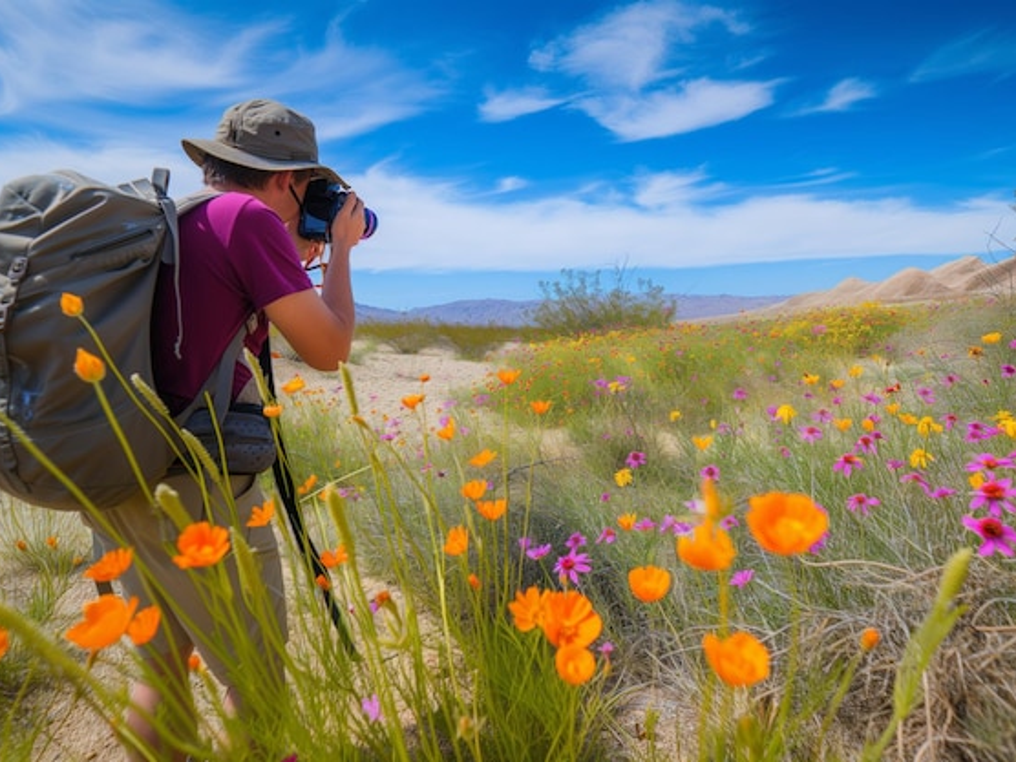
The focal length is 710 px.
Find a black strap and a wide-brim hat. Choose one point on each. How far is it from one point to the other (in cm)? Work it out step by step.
Black strap: at (293, 507), depth ≈ 123.8 cm
Wide-brim hat: at (264, 139), depth ≈ 130.2 cm
Gap across the image ≈ 66.9 cm
Depth gap = 130.2 - 123.8 = 6.4 cm
Total distance = √(gap across the image² + depth gap²) = √(66.9² + 6.4²) = 67.2 cm
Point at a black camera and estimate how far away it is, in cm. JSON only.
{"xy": [326, 211], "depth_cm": 142.2}
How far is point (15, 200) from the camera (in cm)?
101.3
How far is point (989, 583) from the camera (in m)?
1.059
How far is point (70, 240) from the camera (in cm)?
99.6
